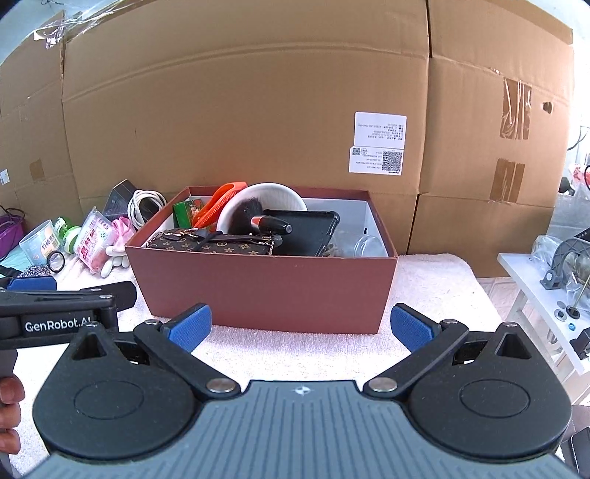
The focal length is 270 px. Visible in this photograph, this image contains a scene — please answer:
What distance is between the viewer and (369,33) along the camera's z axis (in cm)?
31.6

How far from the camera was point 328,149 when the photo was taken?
1.353 feet

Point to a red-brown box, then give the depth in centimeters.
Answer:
[266, 287], 30.4 centimeters

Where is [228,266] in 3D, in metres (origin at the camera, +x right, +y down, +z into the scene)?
(-0.081, 0.026, 0.294)

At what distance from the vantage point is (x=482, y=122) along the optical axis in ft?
1.200

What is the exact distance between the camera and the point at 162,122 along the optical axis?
0.394 meters

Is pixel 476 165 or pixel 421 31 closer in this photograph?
pixel 421 31

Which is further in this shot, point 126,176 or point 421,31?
point 126,176

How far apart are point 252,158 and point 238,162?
24mm

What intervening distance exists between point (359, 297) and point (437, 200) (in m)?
0.260

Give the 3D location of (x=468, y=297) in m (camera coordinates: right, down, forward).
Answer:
(0.270, 0.088, 0.381)

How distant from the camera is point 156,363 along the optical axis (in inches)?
2.60

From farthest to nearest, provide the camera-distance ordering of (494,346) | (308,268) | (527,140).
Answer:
(527,140), (308,268), (494,346)

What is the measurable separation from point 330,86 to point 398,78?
107 mm

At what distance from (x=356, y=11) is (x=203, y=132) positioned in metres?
0.313

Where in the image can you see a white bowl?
(266,199)

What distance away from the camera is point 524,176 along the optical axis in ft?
1.314

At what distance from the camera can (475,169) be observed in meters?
0.407

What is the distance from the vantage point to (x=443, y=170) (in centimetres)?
41.4
